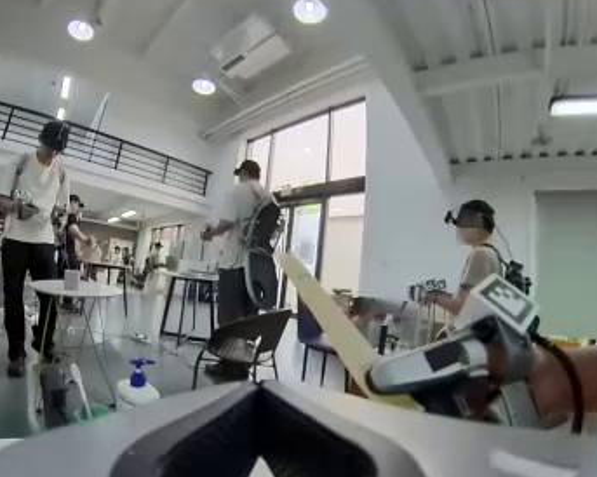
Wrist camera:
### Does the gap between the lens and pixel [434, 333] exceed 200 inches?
no

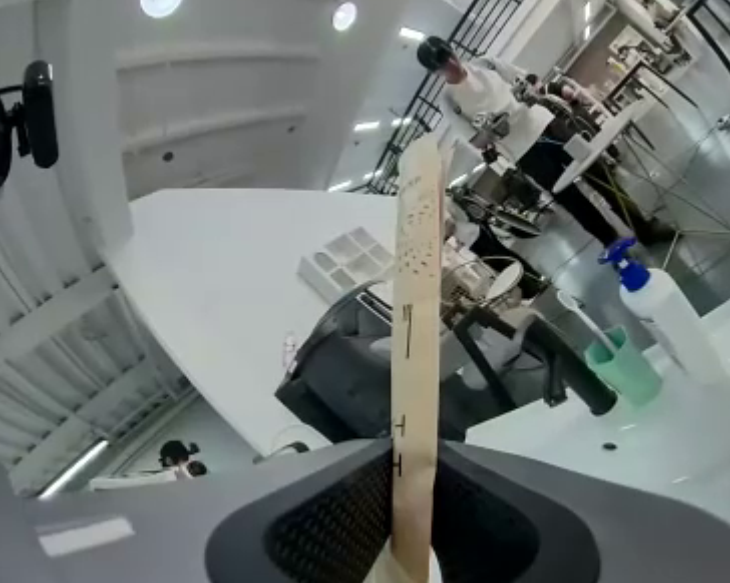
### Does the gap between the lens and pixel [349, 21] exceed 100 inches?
yes

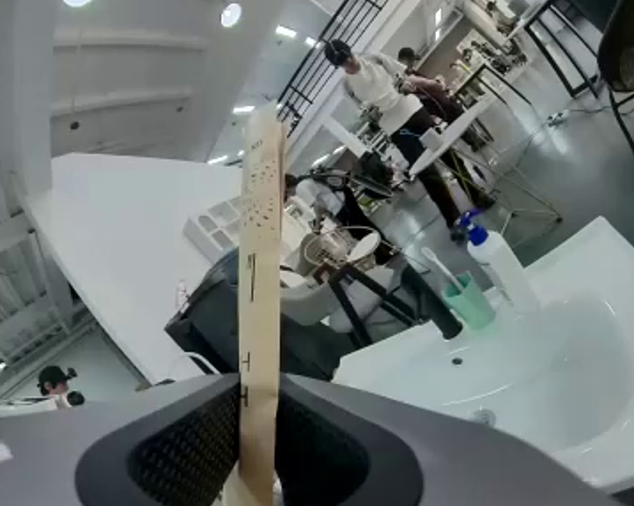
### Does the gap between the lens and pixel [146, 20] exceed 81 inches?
yes

